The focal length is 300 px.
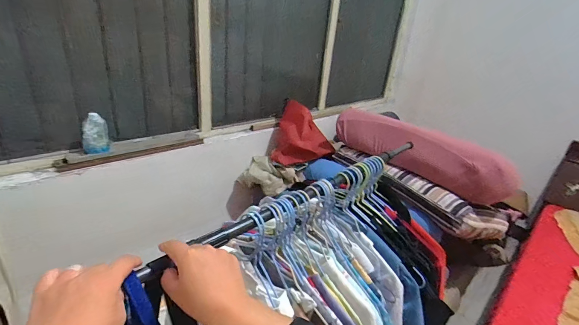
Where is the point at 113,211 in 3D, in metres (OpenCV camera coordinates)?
(-0.723, 0.203, 1.234)

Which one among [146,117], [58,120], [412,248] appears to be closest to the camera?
[412,248]

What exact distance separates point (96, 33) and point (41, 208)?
0.64m

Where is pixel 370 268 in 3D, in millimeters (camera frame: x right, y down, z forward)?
(177, 231, 660)

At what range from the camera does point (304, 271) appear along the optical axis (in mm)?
575

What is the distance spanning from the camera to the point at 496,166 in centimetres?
110.5

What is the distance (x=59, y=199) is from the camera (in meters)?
1.06

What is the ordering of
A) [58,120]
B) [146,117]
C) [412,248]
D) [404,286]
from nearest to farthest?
[404,286]
[412,248]
[58,120]
[146,117]

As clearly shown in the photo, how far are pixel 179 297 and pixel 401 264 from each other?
1.700 feet

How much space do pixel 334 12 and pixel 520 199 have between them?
78.18 inches

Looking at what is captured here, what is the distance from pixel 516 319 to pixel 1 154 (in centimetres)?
207.5

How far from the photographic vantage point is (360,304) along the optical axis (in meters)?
0.56

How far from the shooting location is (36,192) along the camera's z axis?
1.02 metres

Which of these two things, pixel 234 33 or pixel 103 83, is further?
pixel 234 33

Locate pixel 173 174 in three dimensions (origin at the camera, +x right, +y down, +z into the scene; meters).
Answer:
(-0.541, 0.057, 1.401)

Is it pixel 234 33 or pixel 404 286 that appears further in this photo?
pixel 234 33

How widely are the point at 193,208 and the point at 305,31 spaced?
1.18 m

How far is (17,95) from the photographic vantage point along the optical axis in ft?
3.21

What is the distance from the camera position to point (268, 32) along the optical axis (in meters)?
1.63

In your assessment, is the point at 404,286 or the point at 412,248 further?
the point at 412,248

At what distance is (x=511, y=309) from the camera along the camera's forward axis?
1346 mm

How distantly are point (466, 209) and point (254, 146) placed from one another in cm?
104.1

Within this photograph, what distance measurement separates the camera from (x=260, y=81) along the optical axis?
5.568 ft
